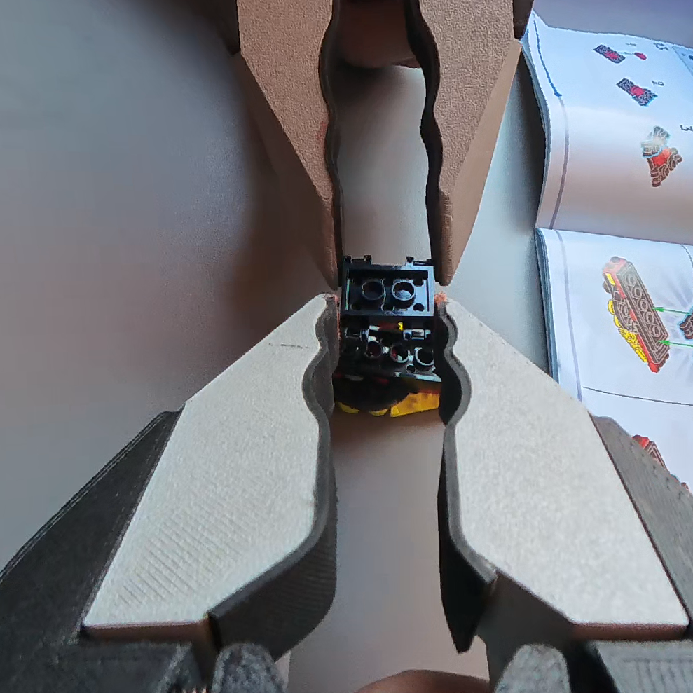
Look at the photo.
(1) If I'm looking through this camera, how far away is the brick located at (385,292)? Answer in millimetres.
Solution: It's roughly 150 millimetres from the lens.
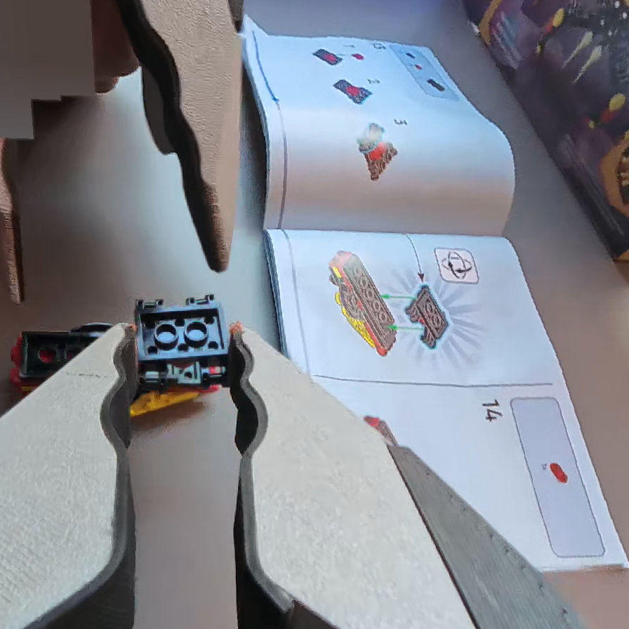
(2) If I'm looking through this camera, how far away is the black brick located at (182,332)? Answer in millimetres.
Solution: It's roughly 148 millimetres from the lens.
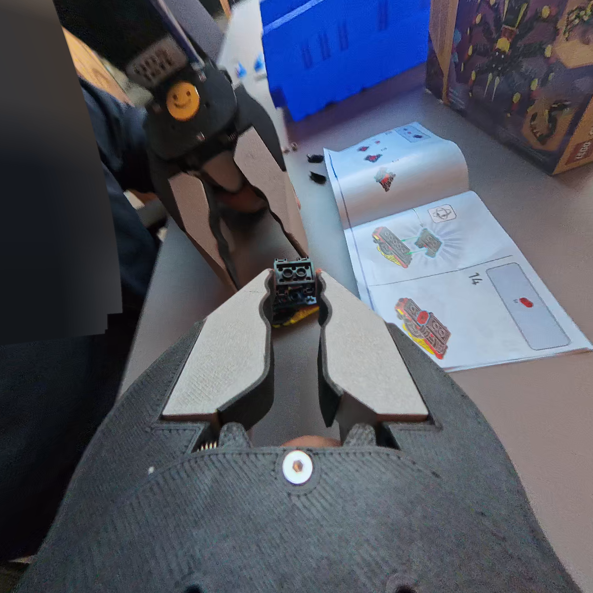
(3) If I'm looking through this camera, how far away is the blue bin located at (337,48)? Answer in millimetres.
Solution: It's roughly 302 millimetres from the lens.
